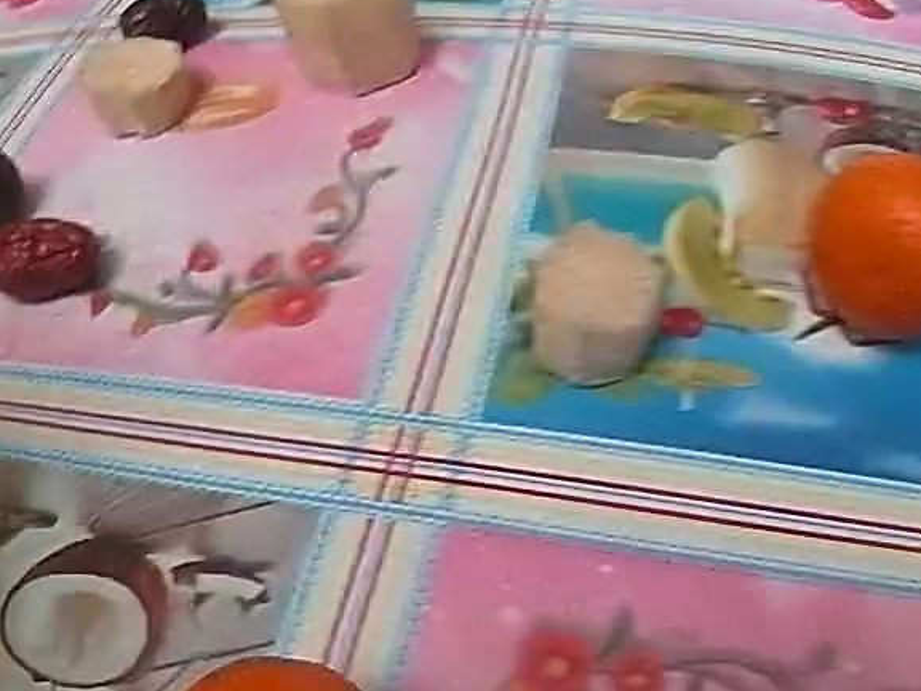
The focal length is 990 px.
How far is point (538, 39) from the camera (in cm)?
24.4
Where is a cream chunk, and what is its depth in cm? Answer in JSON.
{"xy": [592, 299], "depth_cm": 16.5}
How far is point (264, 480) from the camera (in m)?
0.179
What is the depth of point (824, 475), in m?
0.156
